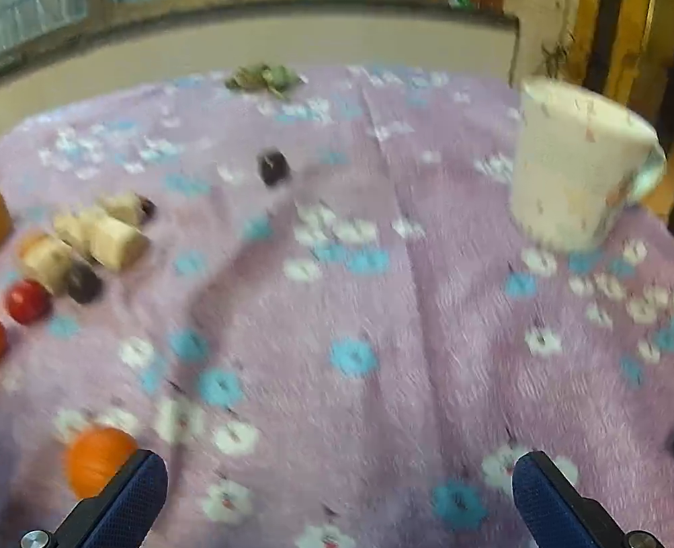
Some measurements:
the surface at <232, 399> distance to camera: 17.4 cm.
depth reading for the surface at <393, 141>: 39.0 cm.
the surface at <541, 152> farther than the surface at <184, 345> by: 4.1 cm.
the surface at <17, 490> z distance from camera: 12.8 cm.
